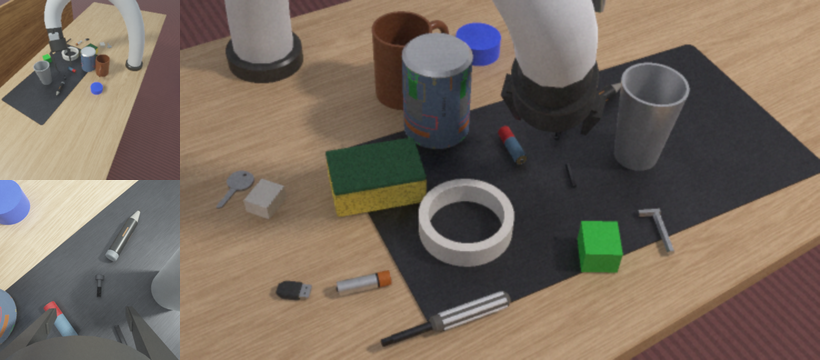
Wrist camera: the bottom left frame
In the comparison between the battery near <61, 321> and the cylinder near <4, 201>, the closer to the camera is the battery.
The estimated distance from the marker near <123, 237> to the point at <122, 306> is 9 cm.
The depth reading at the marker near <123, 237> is 20 cm.
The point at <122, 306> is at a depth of 19 cm.
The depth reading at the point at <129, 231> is 20 cm.
